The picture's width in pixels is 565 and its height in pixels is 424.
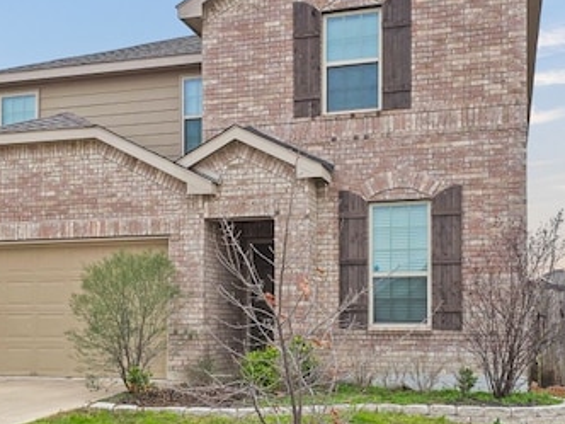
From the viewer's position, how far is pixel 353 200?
11073 millimetres

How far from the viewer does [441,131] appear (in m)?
10.9

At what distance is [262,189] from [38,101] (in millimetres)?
6828

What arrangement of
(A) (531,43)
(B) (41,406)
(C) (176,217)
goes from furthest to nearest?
(A) (531,43)
(C) (176,217)
(B) (41,406)

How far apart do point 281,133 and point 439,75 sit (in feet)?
8.30

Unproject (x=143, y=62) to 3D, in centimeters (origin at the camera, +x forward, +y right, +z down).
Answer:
(1419, -264, -285)

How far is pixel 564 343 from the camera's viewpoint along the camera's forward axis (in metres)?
12.3

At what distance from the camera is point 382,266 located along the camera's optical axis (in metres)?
10.9

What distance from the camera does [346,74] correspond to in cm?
1143

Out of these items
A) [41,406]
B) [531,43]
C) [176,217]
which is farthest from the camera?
[531,43]

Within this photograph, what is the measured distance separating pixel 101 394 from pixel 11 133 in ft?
15.0

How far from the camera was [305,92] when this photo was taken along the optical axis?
1153 cm

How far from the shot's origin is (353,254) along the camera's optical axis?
11.0m

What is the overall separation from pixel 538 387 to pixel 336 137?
204 inches

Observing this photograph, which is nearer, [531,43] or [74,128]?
[74,128]

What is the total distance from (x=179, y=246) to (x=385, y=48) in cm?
427

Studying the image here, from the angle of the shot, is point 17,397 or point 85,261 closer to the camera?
point 17,397

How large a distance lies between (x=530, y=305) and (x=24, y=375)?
25.5 ft

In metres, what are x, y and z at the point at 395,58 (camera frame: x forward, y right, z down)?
(11.15, 1.69, -2.29)

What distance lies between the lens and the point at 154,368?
11298 mm

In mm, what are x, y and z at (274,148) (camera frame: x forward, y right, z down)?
(10704, -112, -906)

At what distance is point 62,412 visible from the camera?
847 centimetres

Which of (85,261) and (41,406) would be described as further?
(85,261)
